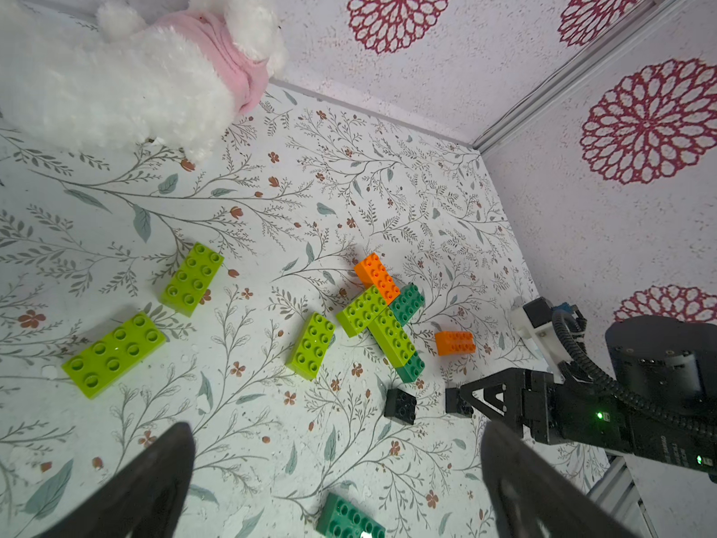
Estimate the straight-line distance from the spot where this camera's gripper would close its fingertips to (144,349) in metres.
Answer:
0.23

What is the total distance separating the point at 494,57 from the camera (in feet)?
2.07

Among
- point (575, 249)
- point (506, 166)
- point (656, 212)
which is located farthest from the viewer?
point (506, 166)

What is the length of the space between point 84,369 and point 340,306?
257 mm

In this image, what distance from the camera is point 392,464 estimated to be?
36.1 centimetres

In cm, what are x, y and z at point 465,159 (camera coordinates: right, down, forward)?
(26.2, -25.6, 76.2)

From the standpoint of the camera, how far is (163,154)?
0.33m

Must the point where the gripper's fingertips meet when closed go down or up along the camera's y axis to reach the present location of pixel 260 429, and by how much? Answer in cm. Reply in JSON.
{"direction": "down", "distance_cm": 9.8}

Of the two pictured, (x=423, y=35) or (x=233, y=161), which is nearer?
(x=233, y=161)

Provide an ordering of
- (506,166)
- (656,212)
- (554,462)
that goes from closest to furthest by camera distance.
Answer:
1. (554,462)
2. (656,212)
3. (506,166)

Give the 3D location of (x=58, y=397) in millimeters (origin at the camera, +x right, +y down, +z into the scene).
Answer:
(-233, 93, 220)

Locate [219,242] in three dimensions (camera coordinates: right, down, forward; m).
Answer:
(-0.159, -0.028, 0.333)

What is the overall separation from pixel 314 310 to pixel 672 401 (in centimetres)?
32.6

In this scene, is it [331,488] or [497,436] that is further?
[331,488]

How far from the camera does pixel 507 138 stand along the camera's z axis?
82.3 cm

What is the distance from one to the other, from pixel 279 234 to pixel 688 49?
2.615 feet

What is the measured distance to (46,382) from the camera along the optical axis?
8.62 inches

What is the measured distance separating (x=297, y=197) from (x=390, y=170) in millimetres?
222

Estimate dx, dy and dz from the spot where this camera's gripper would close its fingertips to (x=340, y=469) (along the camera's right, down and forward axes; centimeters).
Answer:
(-1.5, 15.1, 22.7)

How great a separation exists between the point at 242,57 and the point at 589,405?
1.564ft

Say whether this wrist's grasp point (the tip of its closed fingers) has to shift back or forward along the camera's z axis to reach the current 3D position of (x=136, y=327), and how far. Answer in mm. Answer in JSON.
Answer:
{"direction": "forward", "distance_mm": 148}

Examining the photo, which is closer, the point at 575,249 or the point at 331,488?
the point at 331,488

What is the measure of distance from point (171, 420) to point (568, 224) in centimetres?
83.8

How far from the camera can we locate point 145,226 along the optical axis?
295 mm

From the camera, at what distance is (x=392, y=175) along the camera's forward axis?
566 millimetres

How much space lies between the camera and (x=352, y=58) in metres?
0.54

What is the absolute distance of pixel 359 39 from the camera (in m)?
0.52
